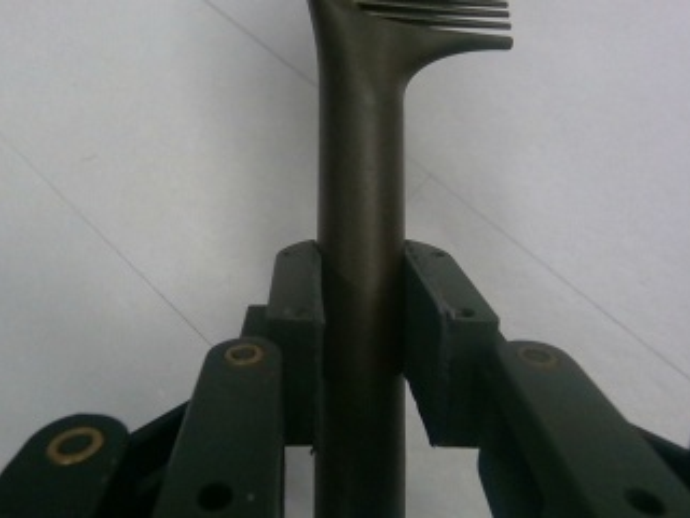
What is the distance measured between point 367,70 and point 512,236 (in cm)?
9.6

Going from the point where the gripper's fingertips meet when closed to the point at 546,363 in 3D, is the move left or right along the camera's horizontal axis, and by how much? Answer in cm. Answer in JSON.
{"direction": "right", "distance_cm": 2.7}

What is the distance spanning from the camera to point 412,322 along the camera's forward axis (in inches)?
3.38

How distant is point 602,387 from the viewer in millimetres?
150

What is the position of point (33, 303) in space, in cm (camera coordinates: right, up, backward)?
(-10.3, -1.5, -14.7)

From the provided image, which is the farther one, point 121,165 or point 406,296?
point 121,165

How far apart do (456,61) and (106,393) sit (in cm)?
16.9

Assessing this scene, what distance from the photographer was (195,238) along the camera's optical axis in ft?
0.51

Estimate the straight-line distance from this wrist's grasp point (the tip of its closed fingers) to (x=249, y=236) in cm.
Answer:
5.8

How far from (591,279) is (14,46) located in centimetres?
22.8

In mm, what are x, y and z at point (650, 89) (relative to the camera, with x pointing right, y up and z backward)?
(113, 63, -180)

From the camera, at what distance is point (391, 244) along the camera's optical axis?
0.281ft

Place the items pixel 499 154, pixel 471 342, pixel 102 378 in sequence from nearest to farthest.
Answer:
pixel 471 342 < pixel 102 378 < pixel 499 154

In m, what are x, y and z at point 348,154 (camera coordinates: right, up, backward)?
(0.000, 0.019, -0.084)

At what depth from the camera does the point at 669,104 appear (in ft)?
0.59

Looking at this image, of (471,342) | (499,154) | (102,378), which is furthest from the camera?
(499,154)

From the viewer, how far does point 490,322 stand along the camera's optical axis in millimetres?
73

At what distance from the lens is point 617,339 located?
154 mm

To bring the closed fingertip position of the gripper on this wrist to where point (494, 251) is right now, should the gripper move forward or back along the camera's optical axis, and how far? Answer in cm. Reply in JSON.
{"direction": "forward", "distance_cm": 4.7}

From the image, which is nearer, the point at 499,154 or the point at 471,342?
the point at 471,342

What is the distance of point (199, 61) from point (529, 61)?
12.5 cm

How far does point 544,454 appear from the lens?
5.5 centimetres

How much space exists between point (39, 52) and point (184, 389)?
141 millimetres

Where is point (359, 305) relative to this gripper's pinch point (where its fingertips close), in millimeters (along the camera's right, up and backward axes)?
(1, -2, 28)

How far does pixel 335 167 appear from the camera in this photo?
0.277 ft

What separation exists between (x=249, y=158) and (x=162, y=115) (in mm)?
37

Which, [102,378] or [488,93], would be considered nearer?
[102,378]
